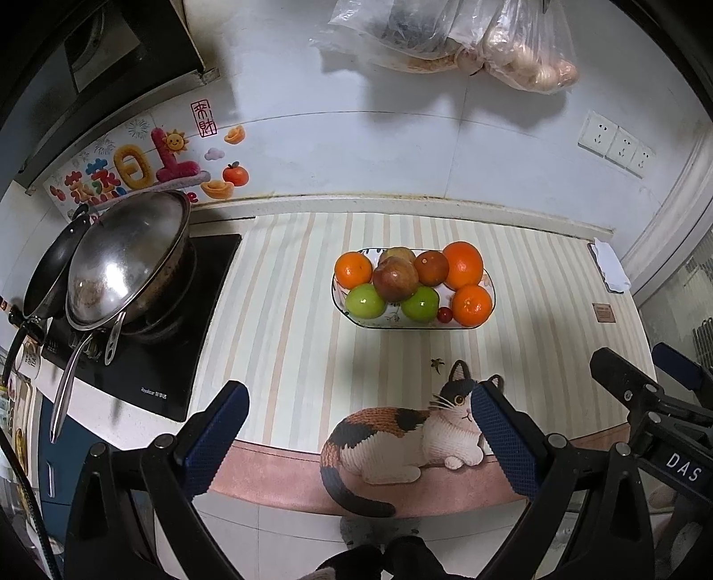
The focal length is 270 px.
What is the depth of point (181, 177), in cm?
47.5
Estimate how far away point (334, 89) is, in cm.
34.1
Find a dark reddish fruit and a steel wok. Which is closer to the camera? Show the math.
Dark reddish fruit: at (431, 267), depth ≈ 38.1 cm
Steel wok: at (129, 263), depth ≈ 30.2 cm
Comparison: 30.2 < 38.1
Closer: steel wok
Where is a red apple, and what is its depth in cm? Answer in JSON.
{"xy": [396, 279], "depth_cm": 35.5}
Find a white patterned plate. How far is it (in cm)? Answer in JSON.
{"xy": [338, 300], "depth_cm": 42.6}
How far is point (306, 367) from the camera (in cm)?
39.6
